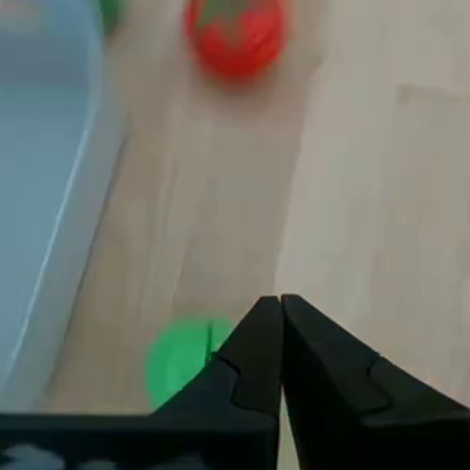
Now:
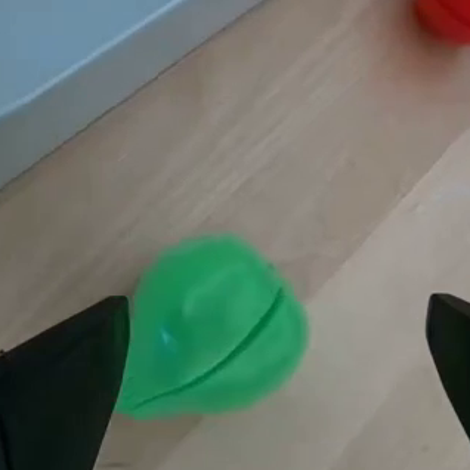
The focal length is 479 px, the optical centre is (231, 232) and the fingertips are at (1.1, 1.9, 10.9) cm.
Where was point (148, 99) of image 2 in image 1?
[98, 260]
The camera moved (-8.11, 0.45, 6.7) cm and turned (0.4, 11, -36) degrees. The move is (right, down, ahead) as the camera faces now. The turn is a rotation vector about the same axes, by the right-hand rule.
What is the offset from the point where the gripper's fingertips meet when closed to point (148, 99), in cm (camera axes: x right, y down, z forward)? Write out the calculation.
Match in image 1: (98, 260)
Lens distortion: small
With the camera's turn undone = (98, 260) rotated by (-0.4, -11, 36) degrees = (7, 146)
Shift in x = 7 - 148 = -141 px
Pixels from centre = 7 - 231 = -224 px
Depth = (focal length × move right - pixels from centre × move ahead) / shift = (479 × (-8.11) - (-224) × 6.7) / (-141) = (-3884.69 - (-1500.8)) / (-141) = -2383.89 / (-141) = 16.9 cm
Right of the camera = (x - centre x) × depth / focal length = (148 - 231) × 16.9 / 479 = -2.9 cm
Down from the camera = (y - centre y) × depth / focal length = (99 - 232) × 16.9 / 479 = -4.7 cm
Offset = (right, down, depth) - fingertips = (-2.9, -4.7, 16.9) - (1.1, 1.9, 10.9) = (-4.0, -6.6, 6.0) cm
Between the fingers? no
